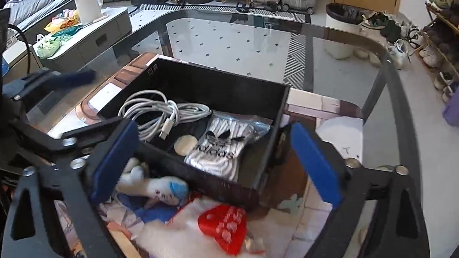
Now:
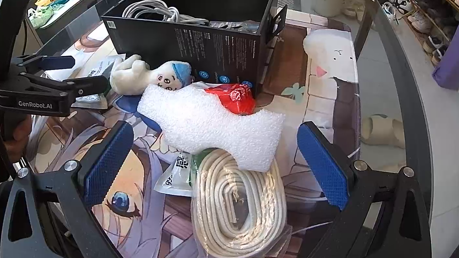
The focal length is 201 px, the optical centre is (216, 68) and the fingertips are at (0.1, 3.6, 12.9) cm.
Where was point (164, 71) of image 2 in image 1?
[162, 188]
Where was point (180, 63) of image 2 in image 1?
[177, 183]
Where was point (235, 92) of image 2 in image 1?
[227, 233]
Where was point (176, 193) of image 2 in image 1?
out of view
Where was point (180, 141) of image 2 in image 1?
out of view
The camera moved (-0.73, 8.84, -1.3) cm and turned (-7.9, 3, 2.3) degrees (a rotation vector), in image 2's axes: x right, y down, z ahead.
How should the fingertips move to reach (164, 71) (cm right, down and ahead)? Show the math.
Match in image 1: (162, 188)
Lens distortion: too large to triangulate
Estimated depth ≈ 18.2 cm
Right of the camera = (x - centre x) · depth / focal length = (164 - 216) · 18.2 / 201 = -4.7 cm
Down from the camera = (y - centre y) · depth / focal length = (71 - 68) · 18.2 / 201 = 0.3 cm
From the fingertips = (right, down, depth) - fingertips = (-4.7, 0.3, 18.2) - (0.1, 3.6, 12.9) = (-4.8, -3.3, 5.3) cm
Would the fingertips close on that exact spot? no
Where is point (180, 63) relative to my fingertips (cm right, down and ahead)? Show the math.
Match in image 1: (177, 183)
Lens distortion: too large to triangulate
Estimated depth ≈ 18.2 cm
Right of the camera = (x - centre x) · depth / focal length = (180 - 216) · 18.2 / 201 = -3.3 cm
Down from the camera = (y - centre y) · depth / focal length = (63 - 68) · 18.2 / 201 = -0.5 cm
From the fingertips = (right, down, depth) - fingertips = (-3.3, -0.5, 18.2) - (0.1, 3.6, 12.9) = (-3.4, -4.1, 5.3) cm
Would the fingertips close on that exact spot? no
